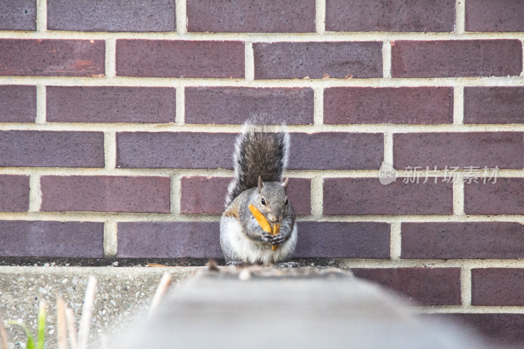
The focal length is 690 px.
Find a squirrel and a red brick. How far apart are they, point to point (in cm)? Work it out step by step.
Squirrel: pixel (262, 196), depth: about 107.3 cm
Red brick: pixel (385, 197), depth: about 110.2 cm
Gap in the image plane: about 19.6 cm
Depth gap = 110.2 - 107.3 = 2.9 cm
Distance = sqrt(gap in the image plane^2 + depth gap^2) = sqrt(19.6^2 + 2.9^2) = 19.8 cm
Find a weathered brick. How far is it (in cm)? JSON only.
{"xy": [218, 190], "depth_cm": 110.6}
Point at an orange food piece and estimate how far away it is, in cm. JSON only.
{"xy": [264, 223], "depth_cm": 99.7}
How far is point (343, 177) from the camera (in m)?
1.097
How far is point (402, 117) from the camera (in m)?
1.094
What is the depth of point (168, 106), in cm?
109.1
